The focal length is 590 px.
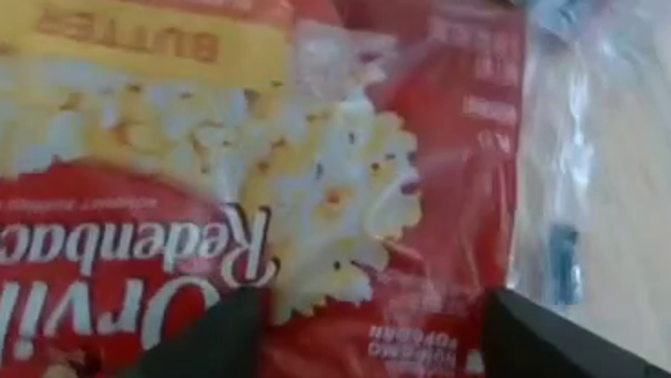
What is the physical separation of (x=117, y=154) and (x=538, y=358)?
0.077 meters

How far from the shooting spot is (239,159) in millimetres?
108

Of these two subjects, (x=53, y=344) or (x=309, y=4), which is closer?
(x=53, y=344)

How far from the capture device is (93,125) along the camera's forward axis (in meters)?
0.106

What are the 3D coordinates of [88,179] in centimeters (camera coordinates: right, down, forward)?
(-4.4, -0.2, 10.3)

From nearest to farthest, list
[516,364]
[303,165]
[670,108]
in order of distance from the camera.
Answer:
1. [516,364]
2. [303,165]
3. [670,108]

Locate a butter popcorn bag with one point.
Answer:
(121, 229)

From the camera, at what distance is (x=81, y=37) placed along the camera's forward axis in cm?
11.0

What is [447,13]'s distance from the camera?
0.122 m

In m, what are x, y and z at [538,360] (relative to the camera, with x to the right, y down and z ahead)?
(0.028, 0.024, 0.082)

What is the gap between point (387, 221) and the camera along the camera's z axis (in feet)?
0.357

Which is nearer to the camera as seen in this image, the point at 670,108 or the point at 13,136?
the point at 13,136

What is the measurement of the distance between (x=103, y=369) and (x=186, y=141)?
4.2cm

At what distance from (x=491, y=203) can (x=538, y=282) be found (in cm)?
2.2

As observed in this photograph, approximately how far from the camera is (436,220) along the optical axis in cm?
11.0

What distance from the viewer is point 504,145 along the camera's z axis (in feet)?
0.380

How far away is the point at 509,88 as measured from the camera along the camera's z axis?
0.119 m

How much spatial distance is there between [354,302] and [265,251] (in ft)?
0.060
